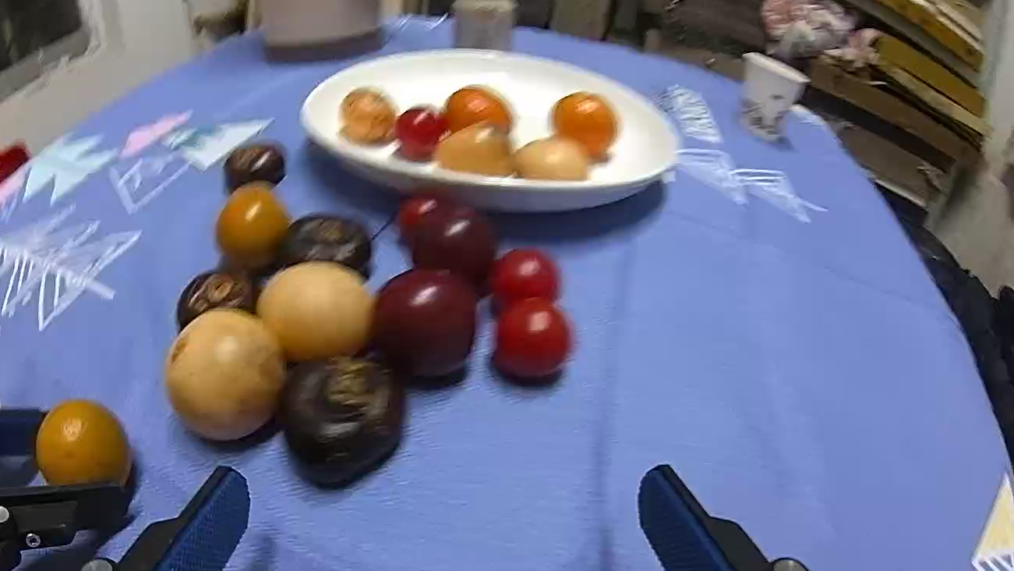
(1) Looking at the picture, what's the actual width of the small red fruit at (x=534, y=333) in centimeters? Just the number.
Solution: 2.8
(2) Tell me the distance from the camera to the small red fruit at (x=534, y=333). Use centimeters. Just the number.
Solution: 17.0
